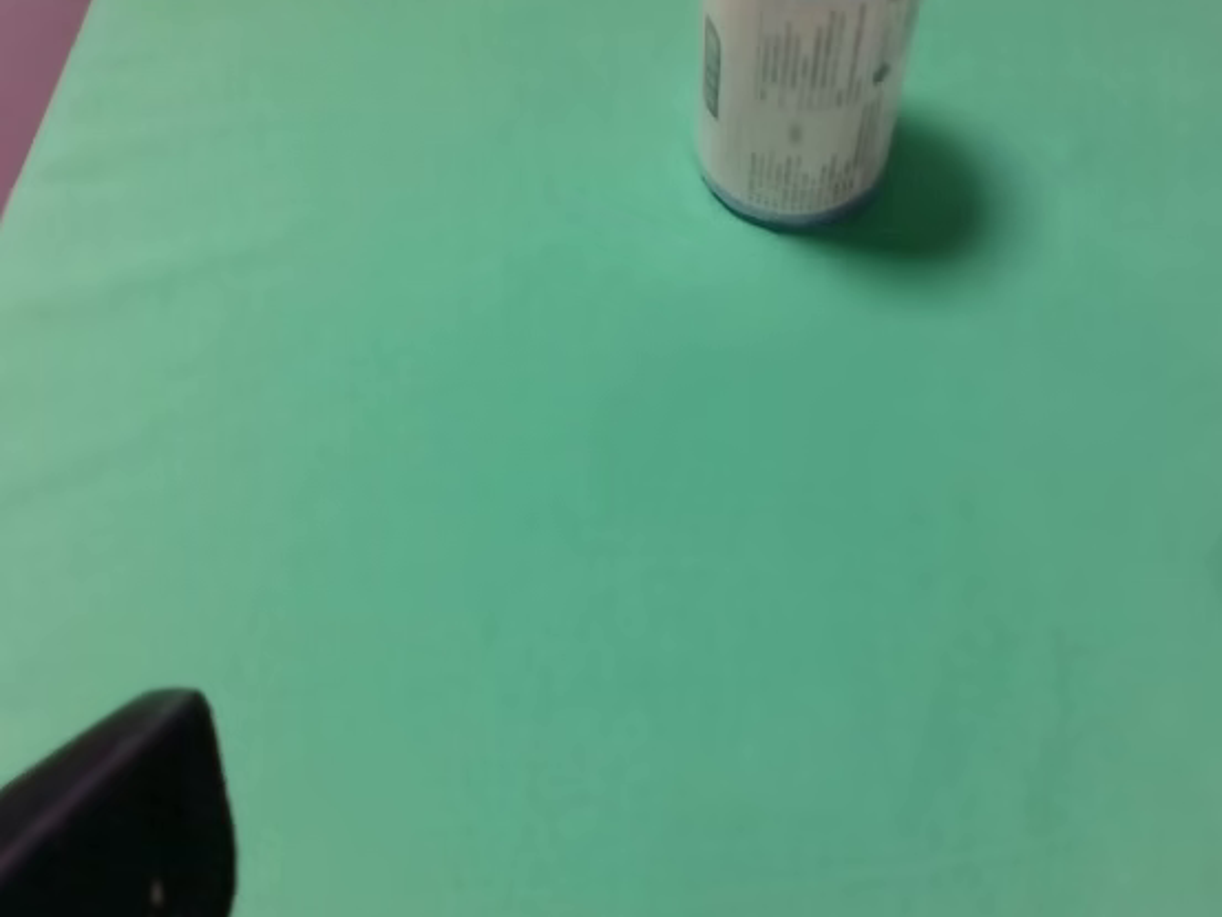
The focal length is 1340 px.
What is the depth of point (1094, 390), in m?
0.418
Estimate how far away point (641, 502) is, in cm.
39.8
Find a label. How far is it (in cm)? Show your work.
Pixel: (803, 65)
Endpoints: (702, 66), (900, 90)
Apparent span = sqrt((900 - 702)**2 + (90 - 66)**2) = 199 px
True span ~ 5.9 cm
Depth = focal length * true span / apparent span = 1340 * 5.9 / 199 = 39.7 cm
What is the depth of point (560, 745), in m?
0.365
